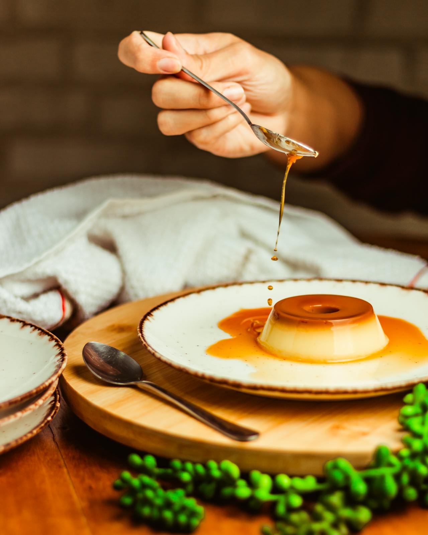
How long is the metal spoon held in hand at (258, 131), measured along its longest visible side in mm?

150mm

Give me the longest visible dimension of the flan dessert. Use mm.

71mm

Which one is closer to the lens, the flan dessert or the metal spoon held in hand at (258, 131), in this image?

the flan dessert

